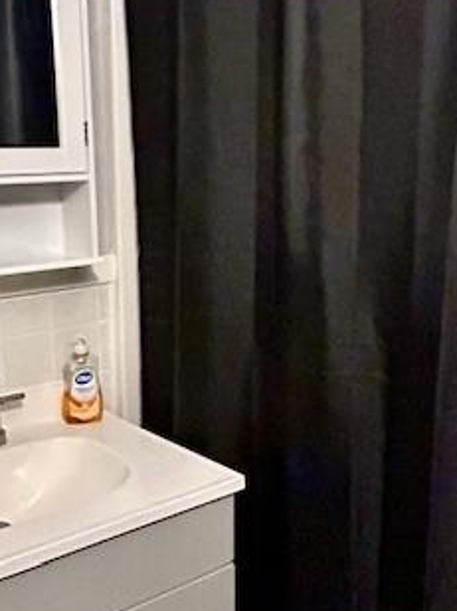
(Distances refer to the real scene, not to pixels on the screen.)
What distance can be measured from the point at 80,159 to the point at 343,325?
1.95 feet

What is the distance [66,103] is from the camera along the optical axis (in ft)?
4.26

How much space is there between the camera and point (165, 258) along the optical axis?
1424mm

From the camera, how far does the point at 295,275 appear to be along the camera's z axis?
3.78 ft

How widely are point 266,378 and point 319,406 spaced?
0.45ft

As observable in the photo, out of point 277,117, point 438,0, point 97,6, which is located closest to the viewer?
point 438,0

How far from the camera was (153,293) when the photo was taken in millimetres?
1471

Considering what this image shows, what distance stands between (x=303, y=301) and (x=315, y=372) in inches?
4.5

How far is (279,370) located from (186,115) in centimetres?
47

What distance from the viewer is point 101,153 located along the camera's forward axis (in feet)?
4.68

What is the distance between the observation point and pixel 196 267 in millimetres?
1303

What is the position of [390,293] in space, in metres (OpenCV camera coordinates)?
(0.23, -0.02, 1.04)

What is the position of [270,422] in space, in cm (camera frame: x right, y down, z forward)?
(7, 20, 124)

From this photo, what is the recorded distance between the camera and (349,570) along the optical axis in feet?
3.68

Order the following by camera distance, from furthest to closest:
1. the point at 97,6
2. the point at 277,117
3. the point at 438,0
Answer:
the point at 97,6 > the point at 277,117 > the point at 438,0

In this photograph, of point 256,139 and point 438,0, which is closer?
point 438,0

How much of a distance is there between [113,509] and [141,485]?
0.09 m

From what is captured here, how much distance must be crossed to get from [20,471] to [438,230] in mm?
857

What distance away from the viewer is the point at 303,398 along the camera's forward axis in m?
1.16

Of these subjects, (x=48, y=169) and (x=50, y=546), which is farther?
(x=48, y=169)

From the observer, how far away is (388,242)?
3.39ft

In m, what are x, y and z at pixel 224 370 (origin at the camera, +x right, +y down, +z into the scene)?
(-0.01, 0.12, 1.29)

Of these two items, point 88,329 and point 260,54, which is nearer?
point 260,54
